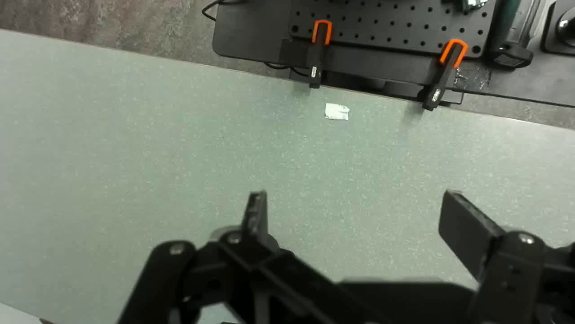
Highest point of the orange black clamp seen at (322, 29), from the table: 4 centimetres
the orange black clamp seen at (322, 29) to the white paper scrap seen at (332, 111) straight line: 13 centimetres
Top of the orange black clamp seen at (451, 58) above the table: 4 centimetres
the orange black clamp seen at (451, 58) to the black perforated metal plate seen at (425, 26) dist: 7 centimetres
